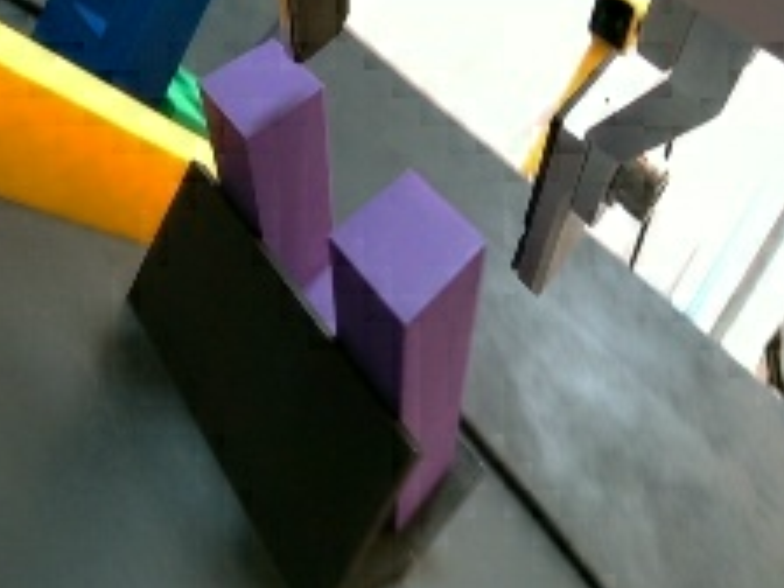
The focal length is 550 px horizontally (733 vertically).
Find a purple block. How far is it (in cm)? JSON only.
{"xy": [407, 267], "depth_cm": 13.9}
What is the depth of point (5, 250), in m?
0.181
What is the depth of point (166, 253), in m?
0.203
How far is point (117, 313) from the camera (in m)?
0.199
